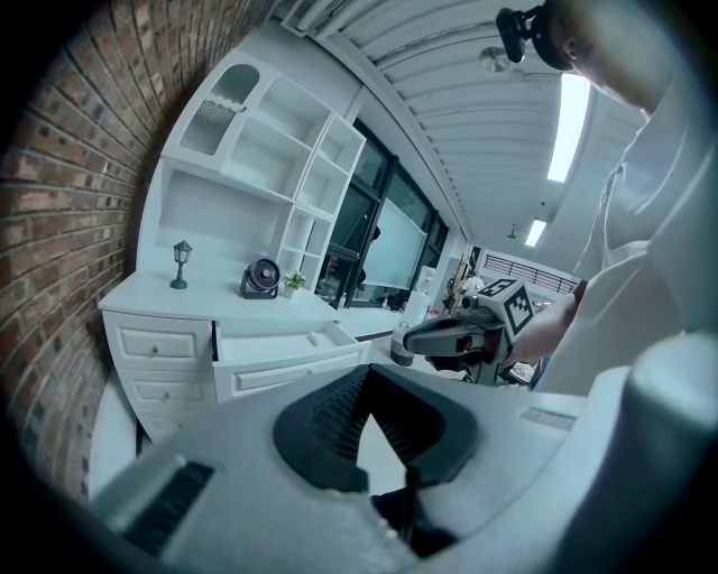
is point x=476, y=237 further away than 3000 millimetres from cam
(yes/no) yes
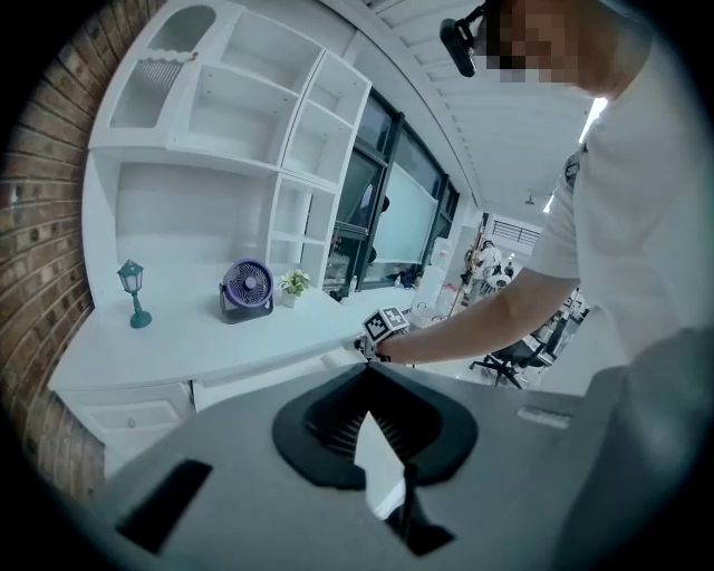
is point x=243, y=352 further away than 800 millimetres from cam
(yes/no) no
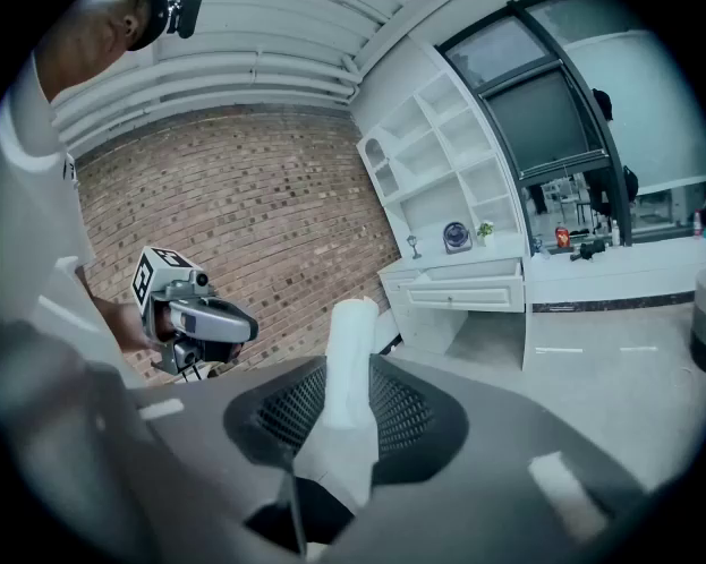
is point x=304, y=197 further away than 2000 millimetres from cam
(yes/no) no
